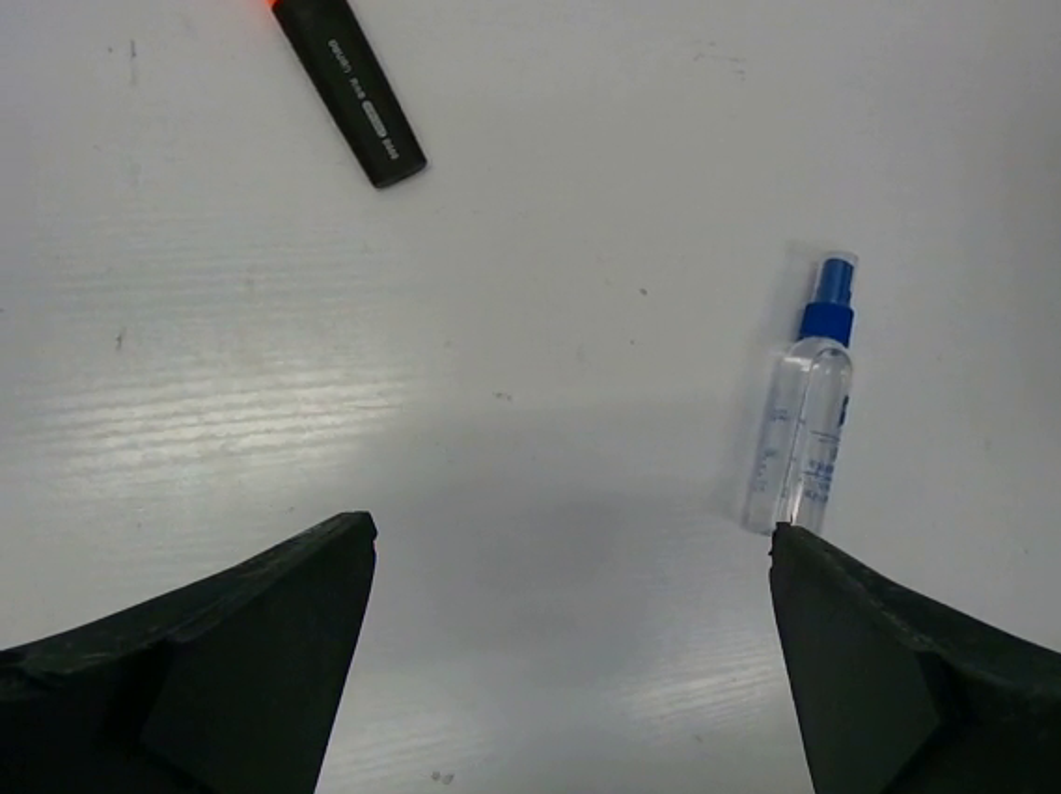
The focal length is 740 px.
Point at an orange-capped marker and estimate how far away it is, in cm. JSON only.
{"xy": [355, 97], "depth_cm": 27.3}
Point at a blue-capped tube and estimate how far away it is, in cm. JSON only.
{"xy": [806, 407], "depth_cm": 33.6}
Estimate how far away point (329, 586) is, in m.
0.126
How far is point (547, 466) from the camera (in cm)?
30.9
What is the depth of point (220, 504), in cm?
27.5
